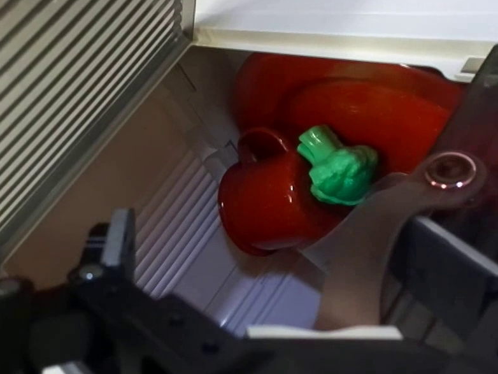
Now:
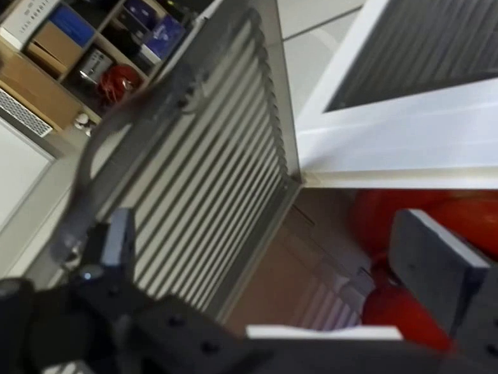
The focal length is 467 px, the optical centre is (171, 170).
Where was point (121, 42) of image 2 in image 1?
out of view
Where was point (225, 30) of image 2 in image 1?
out of view
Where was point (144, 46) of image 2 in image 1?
out of view
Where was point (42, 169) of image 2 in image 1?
out of view
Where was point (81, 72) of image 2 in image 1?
out of view
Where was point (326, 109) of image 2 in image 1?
out of view
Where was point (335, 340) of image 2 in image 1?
on the gripper
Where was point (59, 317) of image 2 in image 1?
on the gripper
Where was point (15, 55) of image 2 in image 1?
out of view
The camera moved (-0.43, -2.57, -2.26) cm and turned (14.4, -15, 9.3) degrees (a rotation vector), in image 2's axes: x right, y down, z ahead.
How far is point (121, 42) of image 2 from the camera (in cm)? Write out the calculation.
Same point in image 1: out of view, so can't triangulate
Estimated depth ≈ 232.9 cm
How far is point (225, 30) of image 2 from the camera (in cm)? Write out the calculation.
Same point in image 1: out of view, so can't triangulate
Estimated depth ≈ 19.7 cm
